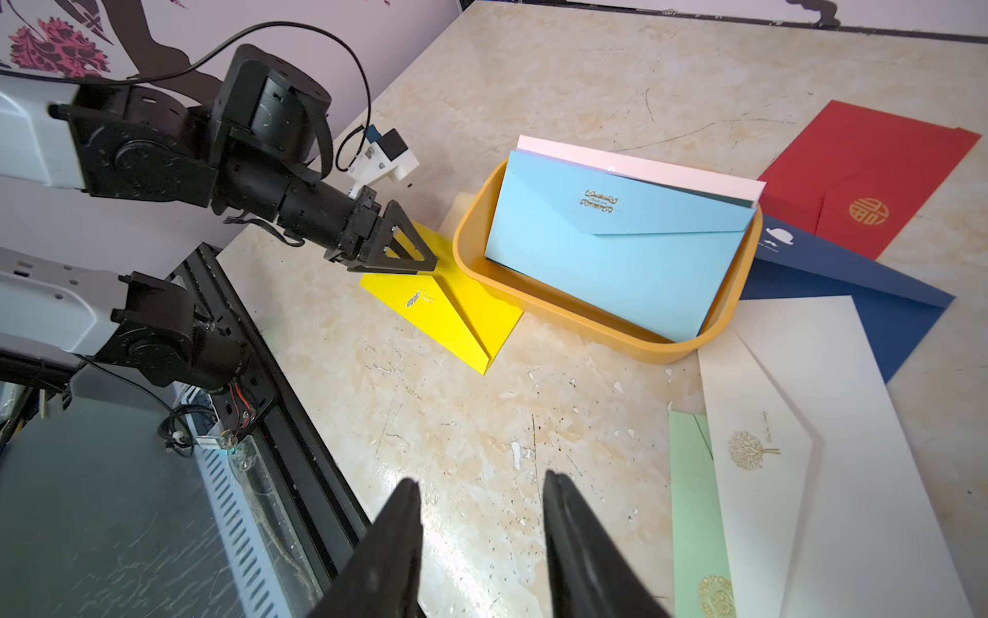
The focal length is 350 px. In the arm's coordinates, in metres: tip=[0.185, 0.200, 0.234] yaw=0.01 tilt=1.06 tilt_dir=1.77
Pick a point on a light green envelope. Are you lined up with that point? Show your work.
Light green envelope: at (689, 509)
Where the gripper would land if it went straight down: (573, 519)
Gap right in the image ≈ 0.084 m
Gap up in the image ≈ 0.006 m
Image right, in the arm's axes = (cos(yaw), sin(yaw)) = (cos(0.01), sin(0.01)) = (1.000, 0.010)
Image up, in the arm's axes = (-sin(yaw), cos(yaw)) = (-0.010, 1.000)
Move = gap right × image right + gap up × image up = 0.084 × (1.000, 0.010) + 0.006 × (-0.010, 1.000) = (0.084, 0.007) m
Target = tip + move = (0.185, 0.200) + (0.084, 0.007) = (0.269, 0.207) m
Distance to move = √(0.084² + 0.007²) = 0.084 m
Lined up (within 0.02 m)? 0.084 ≥ 0.02, so no
